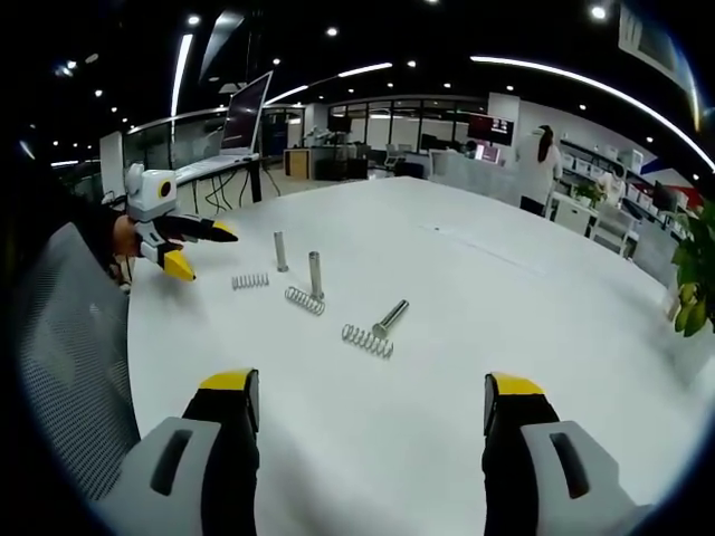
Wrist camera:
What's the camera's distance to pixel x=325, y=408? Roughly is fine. 6 inches
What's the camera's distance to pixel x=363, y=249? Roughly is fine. 16 inches
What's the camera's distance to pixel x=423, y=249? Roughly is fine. 16 inches
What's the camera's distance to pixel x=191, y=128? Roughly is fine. 144 inches
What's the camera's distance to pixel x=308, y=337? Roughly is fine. 9 inches
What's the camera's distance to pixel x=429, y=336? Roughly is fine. 9 inches
